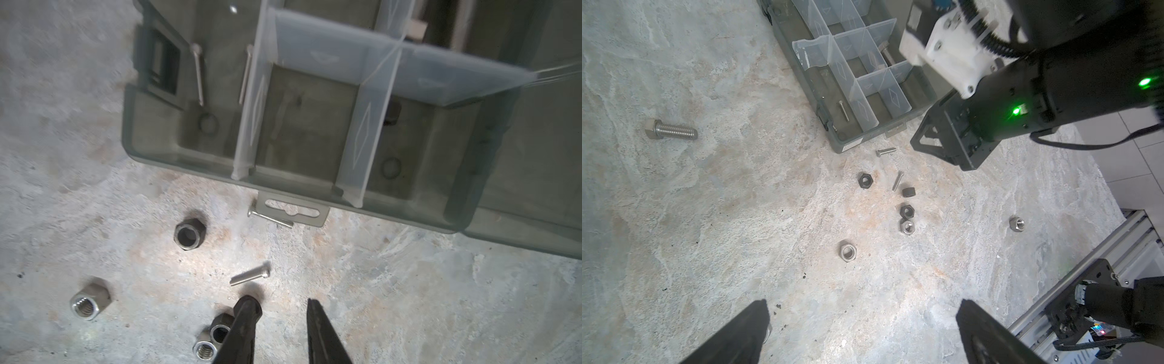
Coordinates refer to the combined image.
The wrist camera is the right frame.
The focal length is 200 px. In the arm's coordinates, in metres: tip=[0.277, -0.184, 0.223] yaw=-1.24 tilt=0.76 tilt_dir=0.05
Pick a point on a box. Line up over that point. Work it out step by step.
Box: at (855, 143)
Where the gripper would land: (824, 269)
Error right in the picture ≈ 0.037 m
Error up in the picture ≈ 0.173 m
Picture right, in the arm's axes = (cos(yaw), sin(yaw)) = (cos(-1.24), sin(-1.24)) = (0.325, -0.946)
Picture up, in the arm's axes = (-sin(yaw), cos(yaw)) = (0.946, 0.325)
Move = error right · picture right + error up · picture up = 0.037 · (0.325, -0.946) + 0.173 · (0.946, 0.325) = (0.176, 0.021) m
Target = tip + move = (0.277, -0.184) + (0.176, 0.021) = (0.453, -0.163) m
Distance to move = √(0.176² + 0.021²) = 0.177 m
Lined up before the move (within 0.02 m)? 0.177 ≥ 0.02, so no
